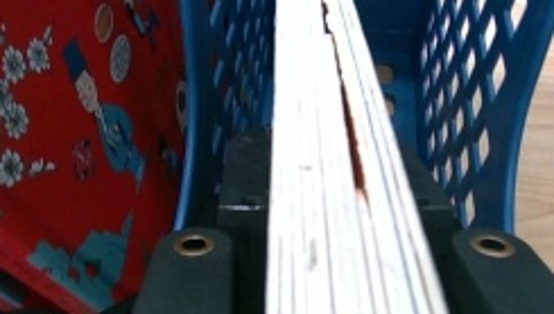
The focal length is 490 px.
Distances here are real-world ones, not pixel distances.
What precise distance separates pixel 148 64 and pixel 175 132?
0.029m

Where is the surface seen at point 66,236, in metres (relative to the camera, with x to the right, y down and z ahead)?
(-0.048, 0.018, 0.111)

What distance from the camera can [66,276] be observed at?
0.111 m

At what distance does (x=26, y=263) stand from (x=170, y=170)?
0.247 ft

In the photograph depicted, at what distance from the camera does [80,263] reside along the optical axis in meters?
0.116

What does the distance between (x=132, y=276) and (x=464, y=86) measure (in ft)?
0.417

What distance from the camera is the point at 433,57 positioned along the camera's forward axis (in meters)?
0.225

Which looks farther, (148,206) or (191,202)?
(148,206)

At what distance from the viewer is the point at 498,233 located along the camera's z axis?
7.8 centimetres

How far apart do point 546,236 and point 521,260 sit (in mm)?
171

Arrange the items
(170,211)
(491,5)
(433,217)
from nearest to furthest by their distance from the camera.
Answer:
(433,217) < (491,5) < (170,211)

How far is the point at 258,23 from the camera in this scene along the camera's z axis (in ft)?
0.693

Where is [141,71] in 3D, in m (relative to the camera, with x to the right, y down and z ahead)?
(-0.043, -0.028, 0.155)

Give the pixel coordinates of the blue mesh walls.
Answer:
[491, 35]

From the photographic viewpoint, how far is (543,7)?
0.110m

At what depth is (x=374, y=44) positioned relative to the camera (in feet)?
0.910

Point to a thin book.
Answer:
(335, 179)

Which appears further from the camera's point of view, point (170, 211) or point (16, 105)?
point (170, 211)

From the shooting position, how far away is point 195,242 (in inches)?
3.02
